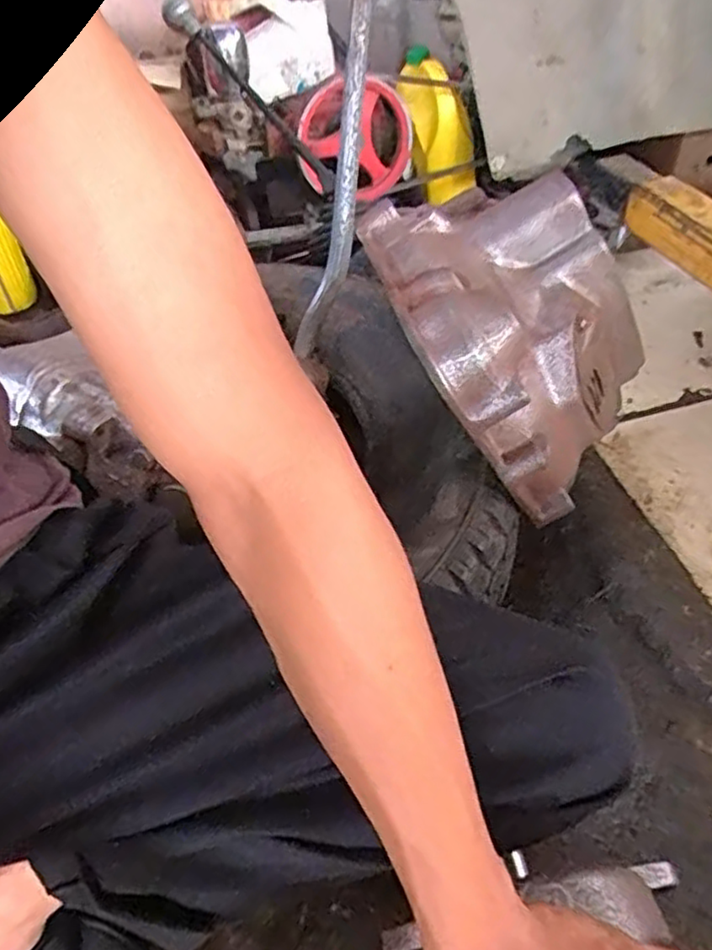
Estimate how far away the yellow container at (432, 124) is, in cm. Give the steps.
Edges: (416, 45), (450, 200)
Actual span ≈ 27.7 cm
Span in pixels = √((450 - 416)² + (200 - 45)²) = 159 px
Focal length ≈ 670 px
Depth = focal length × actual span / span in pixels = 670 × 27.7 / 159 = 116.7 cm
